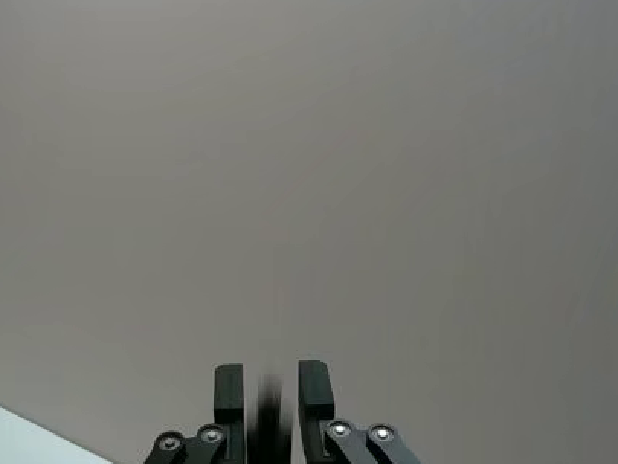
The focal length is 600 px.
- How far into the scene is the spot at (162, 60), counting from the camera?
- about 513 mm
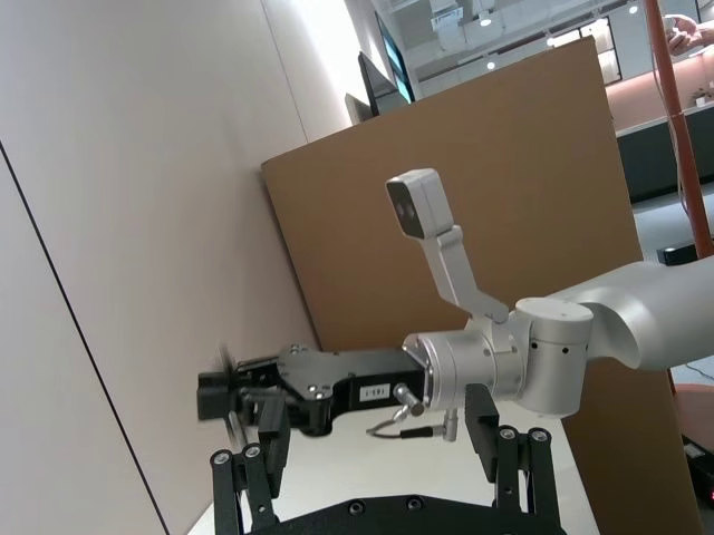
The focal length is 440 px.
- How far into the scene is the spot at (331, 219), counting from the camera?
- about 1016 mm
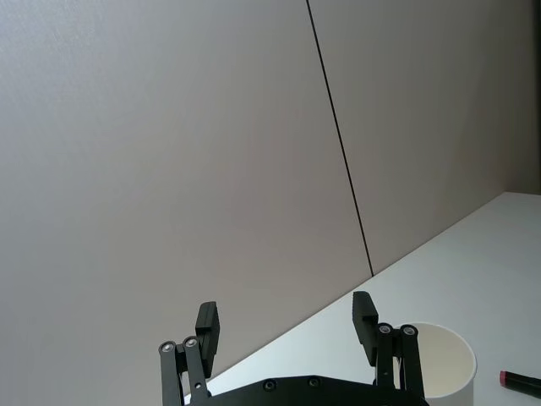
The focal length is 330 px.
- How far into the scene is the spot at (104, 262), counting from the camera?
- about 407 mm
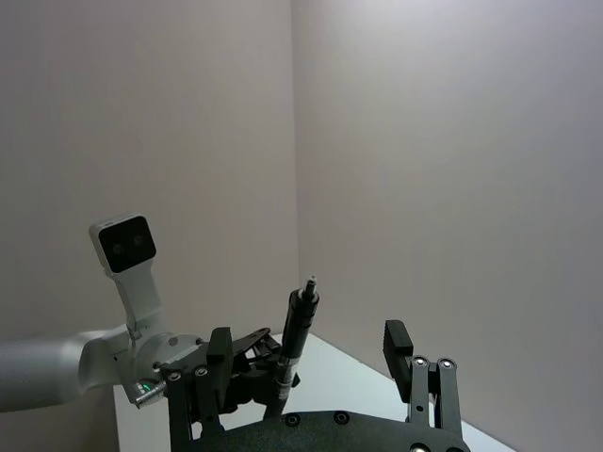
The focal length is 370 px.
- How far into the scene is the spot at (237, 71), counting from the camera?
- about 820 mm
